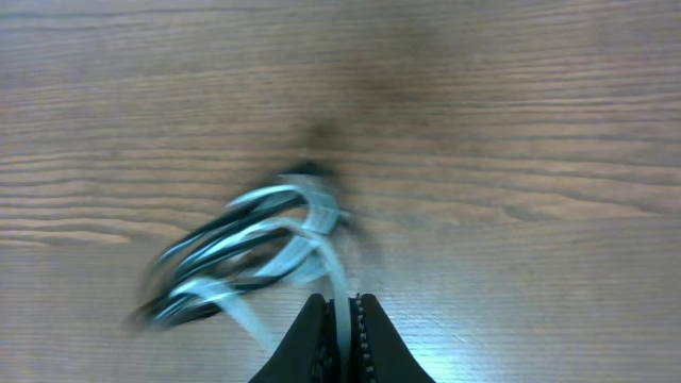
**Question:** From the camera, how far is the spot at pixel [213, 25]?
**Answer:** I'd say 296 mm.

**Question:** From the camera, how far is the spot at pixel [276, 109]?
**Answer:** I'd say 284 mm.

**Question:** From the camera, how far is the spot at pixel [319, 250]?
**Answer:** I'd say 269 mm.

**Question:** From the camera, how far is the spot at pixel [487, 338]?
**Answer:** I'd say 252 mm.

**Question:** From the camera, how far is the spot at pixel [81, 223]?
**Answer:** I'd say 292 mm.

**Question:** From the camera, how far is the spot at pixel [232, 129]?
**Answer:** I'd say 286 mm.

